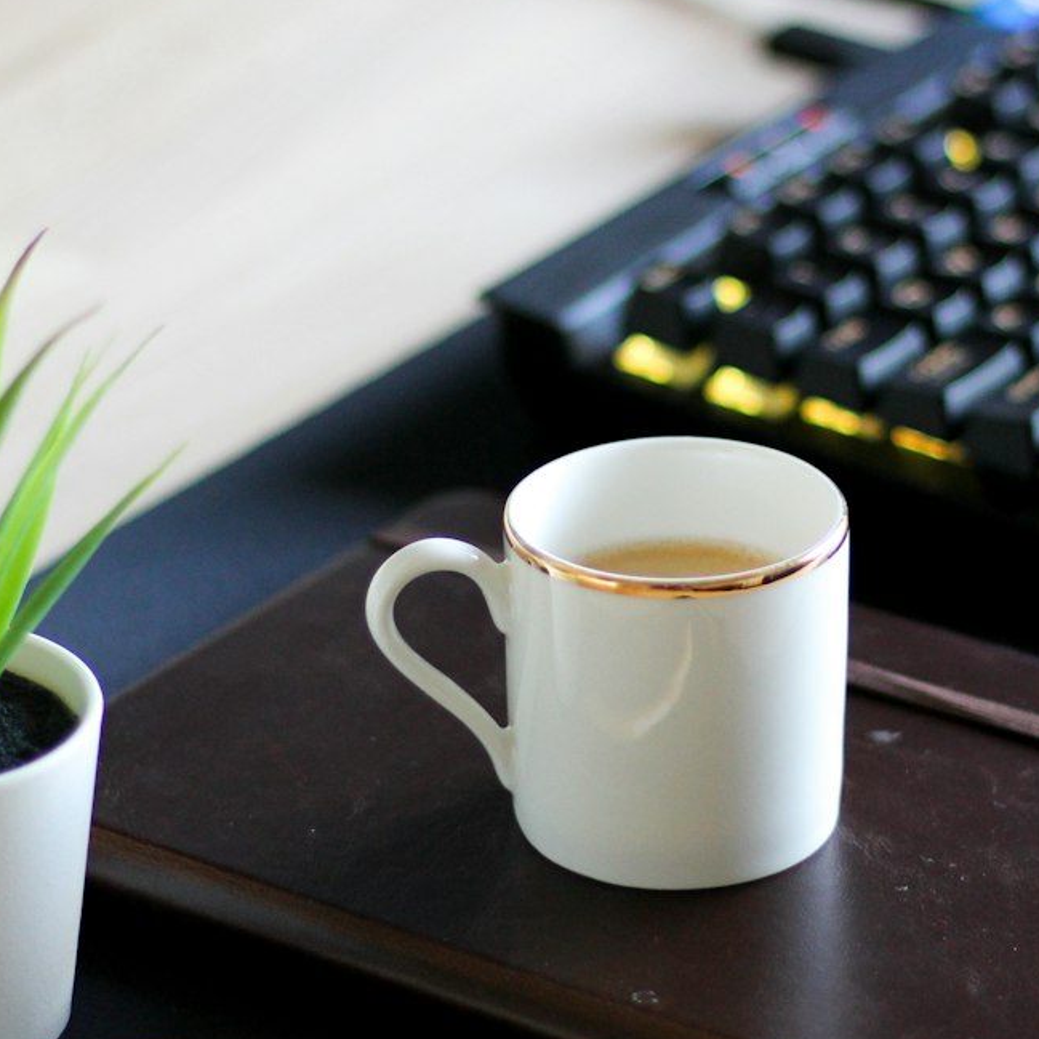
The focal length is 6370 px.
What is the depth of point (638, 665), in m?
1.26
